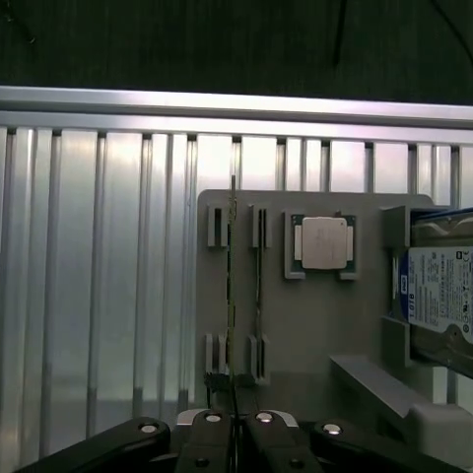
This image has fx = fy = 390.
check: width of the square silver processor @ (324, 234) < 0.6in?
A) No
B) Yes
A)
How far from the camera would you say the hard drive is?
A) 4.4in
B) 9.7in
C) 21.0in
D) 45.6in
B)
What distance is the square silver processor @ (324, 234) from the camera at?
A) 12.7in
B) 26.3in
A)
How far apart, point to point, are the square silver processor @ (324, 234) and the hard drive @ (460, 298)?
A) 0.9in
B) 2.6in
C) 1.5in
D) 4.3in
D)
